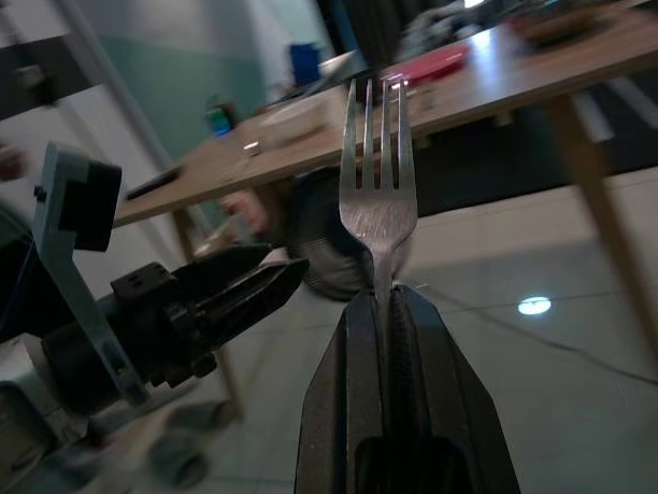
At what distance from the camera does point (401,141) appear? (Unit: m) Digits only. 0.130
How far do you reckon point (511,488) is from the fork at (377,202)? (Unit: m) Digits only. 0.077
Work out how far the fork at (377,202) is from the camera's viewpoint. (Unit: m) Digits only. 0.125
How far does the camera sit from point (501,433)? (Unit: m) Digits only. 0.071
